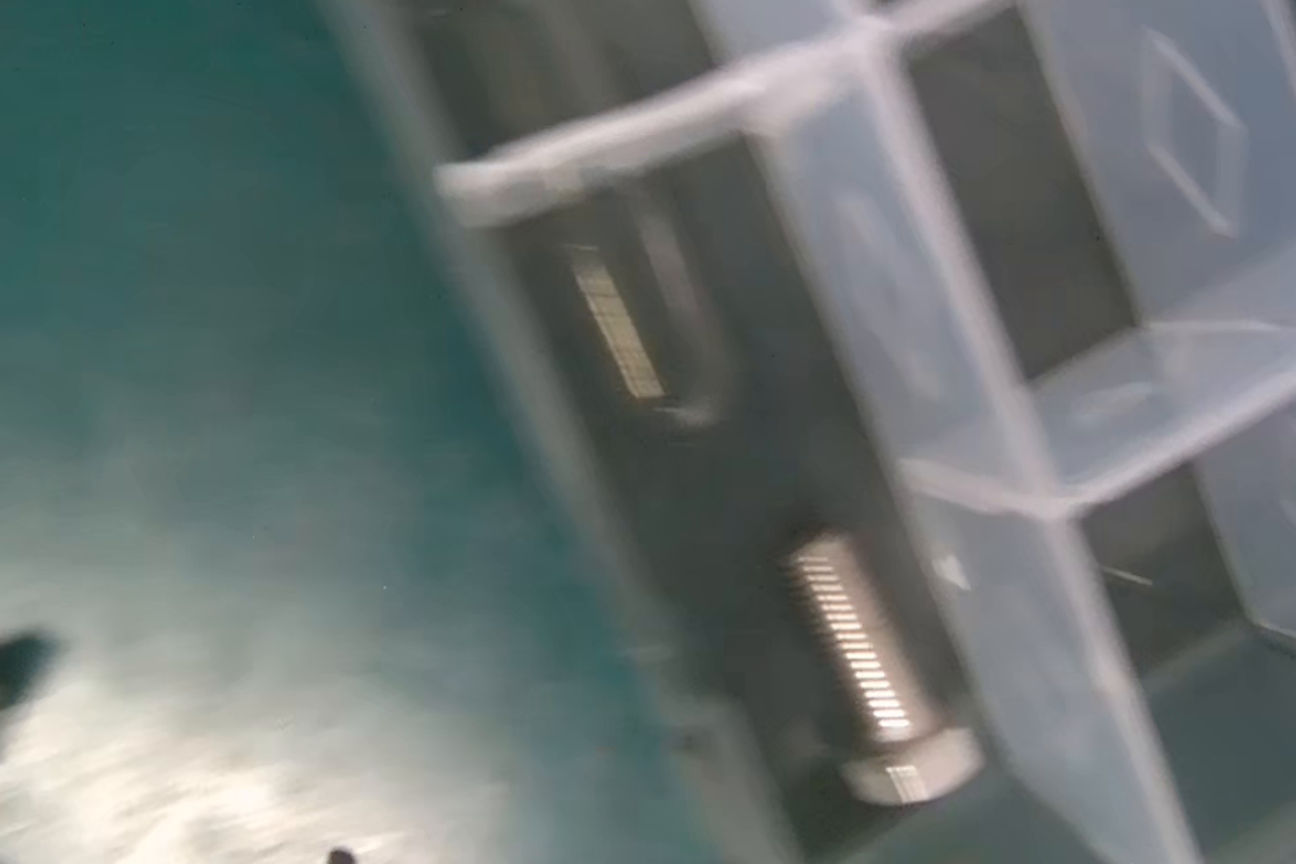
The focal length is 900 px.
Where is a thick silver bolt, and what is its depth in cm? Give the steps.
Location: (922, 756)
Edges: (786, 564), (935, 798)
Size in pixels = √((935 − 786)² + (798 − 564)²) = 277 px
True size ≈ 5.3 cm
Depth = focal length × true size ÷ size in pixels = 900 × 5.3 ÷ 277 = 17.2 cm
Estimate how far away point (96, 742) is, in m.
0.177
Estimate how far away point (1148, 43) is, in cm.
15.8
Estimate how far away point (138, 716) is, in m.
0.178
